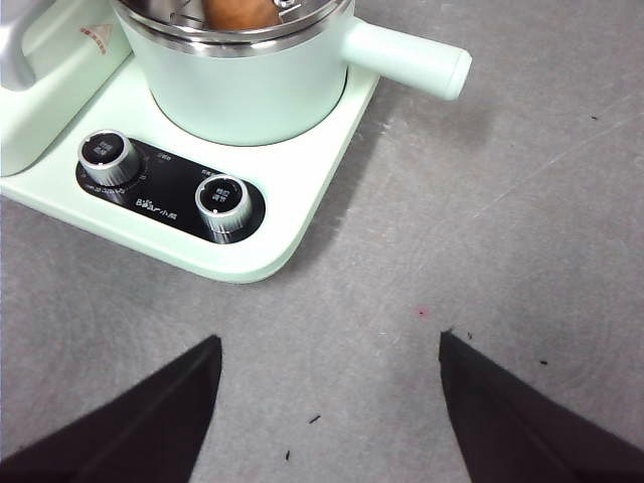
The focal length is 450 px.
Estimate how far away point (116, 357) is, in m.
0.31
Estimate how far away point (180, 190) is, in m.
0.31
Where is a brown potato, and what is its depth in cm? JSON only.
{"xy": [231, 17], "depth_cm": 29.7}
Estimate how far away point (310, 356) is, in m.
0.32
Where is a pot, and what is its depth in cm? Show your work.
Position in the image: (258, 86)
Endpoints: (144, 72), (467, 72)
Span in the image = 467 - 144 = 323 px
Physical span ≈ 20.6 cm
Depth = focal length * physical span / span in the image = 450 * 20.6 / 323 = 28.7 cm
